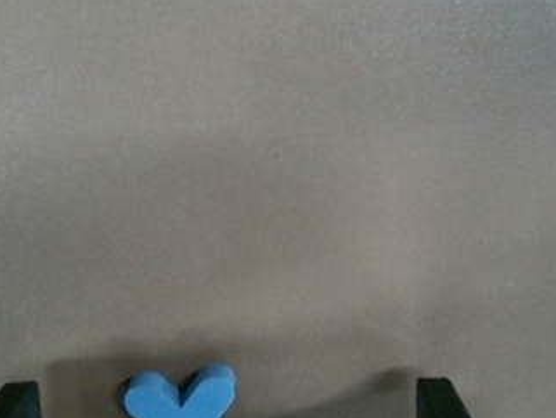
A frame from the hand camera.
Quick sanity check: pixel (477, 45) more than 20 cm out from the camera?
No
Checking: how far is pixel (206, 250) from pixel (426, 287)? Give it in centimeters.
About 5.1 cm apart.
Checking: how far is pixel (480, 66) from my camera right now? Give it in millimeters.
The depth is 147 mm.
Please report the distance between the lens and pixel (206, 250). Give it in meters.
I'd say 0.153 m.
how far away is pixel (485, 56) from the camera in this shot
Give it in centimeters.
Maybe 14.7 cm.
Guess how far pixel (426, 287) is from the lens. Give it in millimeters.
I'd say 156 mm.
